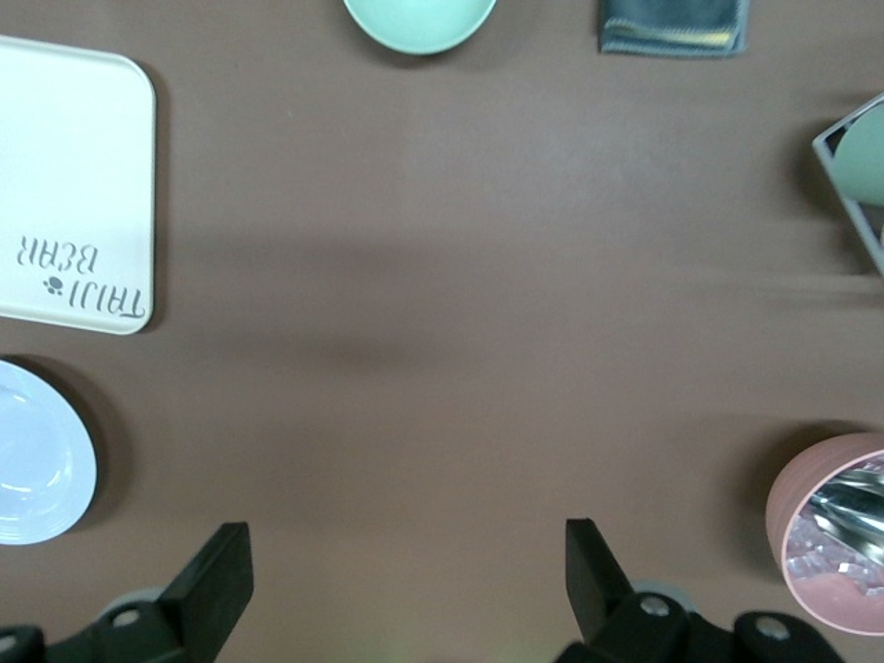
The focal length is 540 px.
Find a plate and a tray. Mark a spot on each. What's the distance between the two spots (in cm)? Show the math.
Plate: at (47, 466), depth ≈ 59.0 cm
Tray: at (78, 118), depth ≈ 50.3 cm
Offset across the image ≈ 36.5 cm
Depth offset = 59.0 - 50.3 = 8.7 cm
Distance = √(offset across the image² + depth offset²) = √(36.5² + 8.7²) = 37.5 cm
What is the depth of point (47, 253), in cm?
53.8
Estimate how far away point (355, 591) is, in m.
0.626
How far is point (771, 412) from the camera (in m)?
0.547
